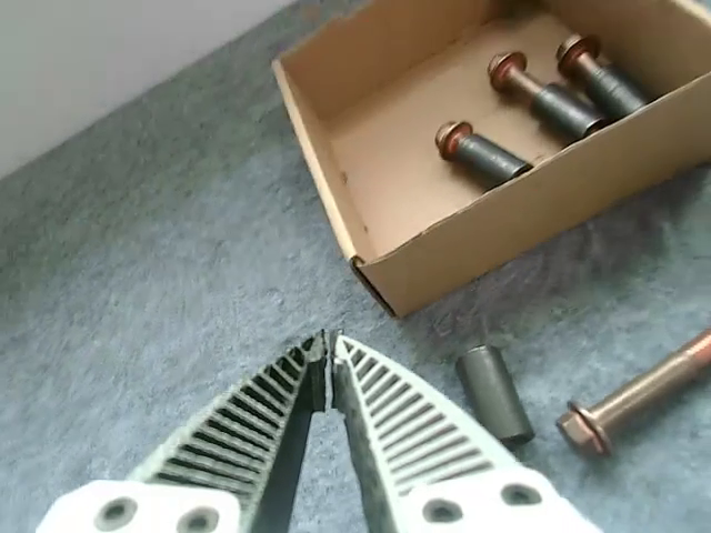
How far does the loose dark sleeve at x=496, y=395 sit from the cardboard box at x=489, y=239 (centimetres)? Number only. -> 6.0
The cardboard box at x=489, y=239 is less than 30cm from camera, true? -> Yes.
For this image, determine the depth of the surface at x=289, y=330. Answer in centimetres. Number only. -> 25.1
